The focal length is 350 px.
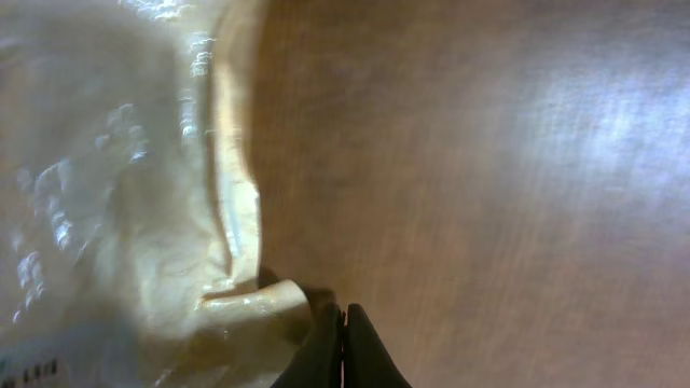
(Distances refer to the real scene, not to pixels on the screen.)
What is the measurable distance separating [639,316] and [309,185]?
104 mm

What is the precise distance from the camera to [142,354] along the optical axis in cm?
9.2

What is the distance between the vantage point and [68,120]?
82 millimetres

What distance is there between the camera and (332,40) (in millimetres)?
87

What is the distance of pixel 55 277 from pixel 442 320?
0.341 ft

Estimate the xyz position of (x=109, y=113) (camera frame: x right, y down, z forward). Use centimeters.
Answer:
(-5.6, -1.9, 8.3)

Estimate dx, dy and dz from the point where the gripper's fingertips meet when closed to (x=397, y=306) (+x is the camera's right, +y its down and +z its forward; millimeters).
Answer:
(16, -2, 7)

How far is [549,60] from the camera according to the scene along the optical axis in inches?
3.47

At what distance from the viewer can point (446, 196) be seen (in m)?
0.10

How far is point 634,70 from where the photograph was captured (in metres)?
0.09

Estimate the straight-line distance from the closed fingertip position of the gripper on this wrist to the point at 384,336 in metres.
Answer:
0.02

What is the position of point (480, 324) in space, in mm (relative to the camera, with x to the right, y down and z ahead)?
(41, 39, 102)

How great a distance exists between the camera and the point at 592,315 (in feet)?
0.33

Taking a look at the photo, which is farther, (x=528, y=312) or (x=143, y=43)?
(x=528, y=312)

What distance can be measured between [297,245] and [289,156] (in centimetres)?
2.5

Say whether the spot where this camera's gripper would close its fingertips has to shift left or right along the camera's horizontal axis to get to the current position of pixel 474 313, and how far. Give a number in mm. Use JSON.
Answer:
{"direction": "right", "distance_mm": 39}

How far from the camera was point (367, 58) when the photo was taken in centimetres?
8.8

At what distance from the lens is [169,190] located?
0.282 ft

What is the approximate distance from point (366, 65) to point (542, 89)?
4.6cm

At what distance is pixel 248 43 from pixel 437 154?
0.06 meters

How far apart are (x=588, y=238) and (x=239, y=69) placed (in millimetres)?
105

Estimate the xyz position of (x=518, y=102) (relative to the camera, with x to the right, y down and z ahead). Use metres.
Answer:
(0.046, -0.023, 0.090)
